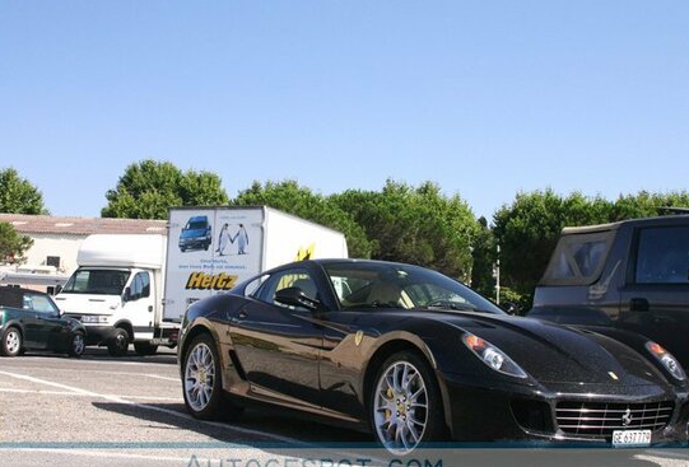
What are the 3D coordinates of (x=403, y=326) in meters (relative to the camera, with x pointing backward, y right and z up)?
(-6.25, 0.38, -0.60)

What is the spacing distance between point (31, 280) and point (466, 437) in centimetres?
4515

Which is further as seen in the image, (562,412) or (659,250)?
(659,250)

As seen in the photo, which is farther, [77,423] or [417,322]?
[77,423]

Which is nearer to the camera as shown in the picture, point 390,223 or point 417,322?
point 417,322

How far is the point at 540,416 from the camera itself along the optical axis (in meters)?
5.61

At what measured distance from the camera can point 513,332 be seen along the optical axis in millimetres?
6275

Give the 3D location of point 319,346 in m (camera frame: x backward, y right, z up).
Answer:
(-6.83, -0.18, -0.80)

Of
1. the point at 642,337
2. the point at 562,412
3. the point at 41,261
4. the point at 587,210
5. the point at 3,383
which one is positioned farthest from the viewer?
the point at 41,261

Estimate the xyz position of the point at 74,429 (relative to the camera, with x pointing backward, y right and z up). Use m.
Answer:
(-7.20, -2.00, -1.45)

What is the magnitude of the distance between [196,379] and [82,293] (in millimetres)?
15560

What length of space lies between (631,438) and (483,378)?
0.96 metres

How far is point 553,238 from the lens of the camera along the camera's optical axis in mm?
56897

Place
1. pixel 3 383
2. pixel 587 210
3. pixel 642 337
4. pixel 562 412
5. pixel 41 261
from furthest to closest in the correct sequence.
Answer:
pixel 41 261
pixel 587 210
pixel 3 383
pixel 642 337
pixel 562 412

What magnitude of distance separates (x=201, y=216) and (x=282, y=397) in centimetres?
1317

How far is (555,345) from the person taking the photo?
616 centimetres

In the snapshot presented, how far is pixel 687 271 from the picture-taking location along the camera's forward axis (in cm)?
765

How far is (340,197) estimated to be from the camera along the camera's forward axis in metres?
70.0

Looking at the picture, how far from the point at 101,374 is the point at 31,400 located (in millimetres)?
3753

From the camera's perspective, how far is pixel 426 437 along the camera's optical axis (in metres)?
5.81

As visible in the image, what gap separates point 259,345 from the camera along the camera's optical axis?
7459 millimetres

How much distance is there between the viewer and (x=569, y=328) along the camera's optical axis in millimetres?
6708

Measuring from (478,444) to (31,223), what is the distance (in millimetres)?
70450
